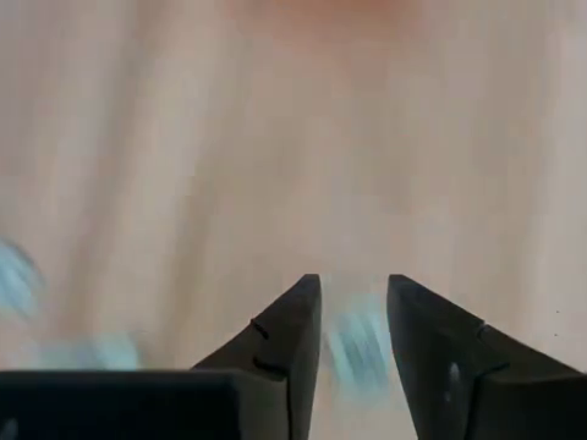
lateral/vertical alignment correction for the blurred packet at column 356, row 348
A) right: 11 mm and up: 79 mm
B) right: 11 mm and down: 79 mm
B
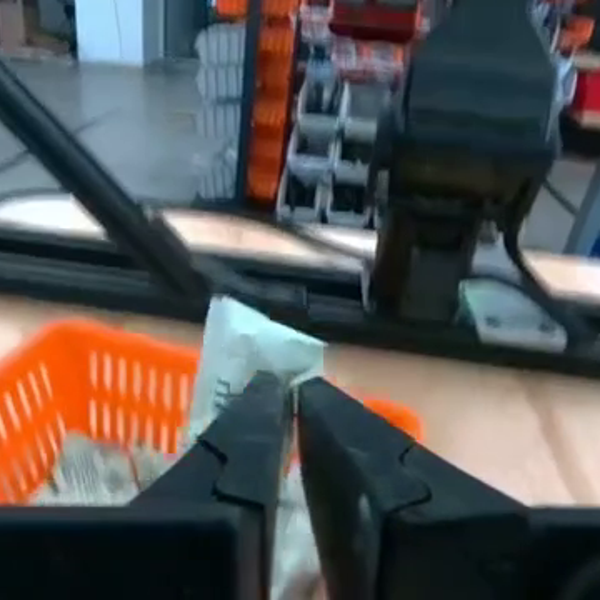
lateral/vertical alignment correction for the orange tray at column 14, row 415
A) right: 93 mm and up: 54 mm
B) right: 93 mm and down: 54 mm
C) left: 93 mm and up: 54 mm
D) left: 93 mm and down: 54 mm
D
